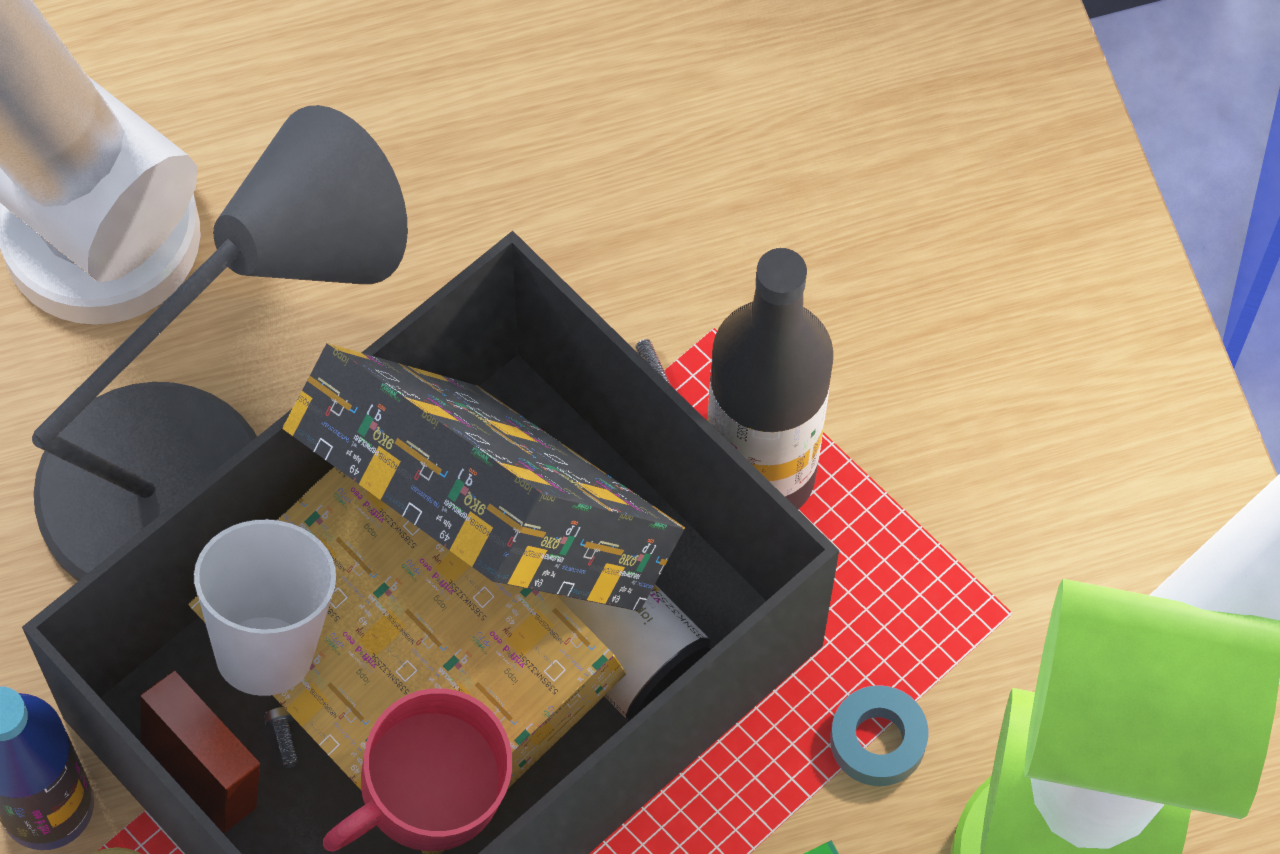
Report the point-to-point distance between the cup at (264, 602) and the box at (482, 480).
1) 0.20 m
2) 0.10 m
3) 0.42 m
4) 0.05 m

1

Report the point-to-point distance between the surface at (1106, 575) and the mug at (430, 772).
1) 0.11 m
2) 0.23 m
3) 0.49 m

3

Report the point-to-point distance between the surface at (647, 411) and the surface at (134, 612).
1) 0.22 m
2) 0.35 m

2

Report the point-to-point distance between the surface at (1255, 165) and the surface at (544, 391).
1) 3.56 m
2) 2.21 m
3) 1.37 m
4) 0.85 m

3

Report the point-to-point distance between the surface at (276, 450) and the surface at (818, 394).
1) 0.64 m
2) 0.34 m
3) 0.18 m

2

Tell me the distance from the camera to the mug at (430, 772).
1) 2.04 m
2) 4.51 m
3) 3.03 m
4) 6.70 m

1

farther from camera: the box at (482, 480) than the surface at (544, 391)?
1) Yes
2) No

2

